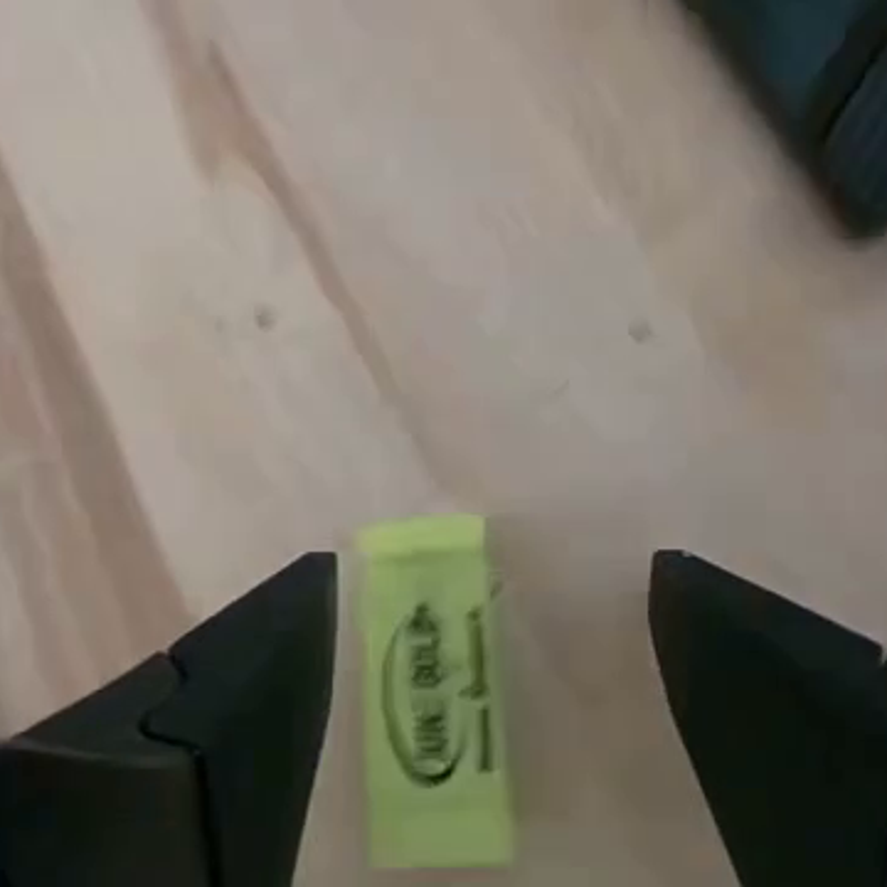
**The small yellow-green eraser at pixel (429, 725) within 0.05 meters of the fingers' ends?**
Yes

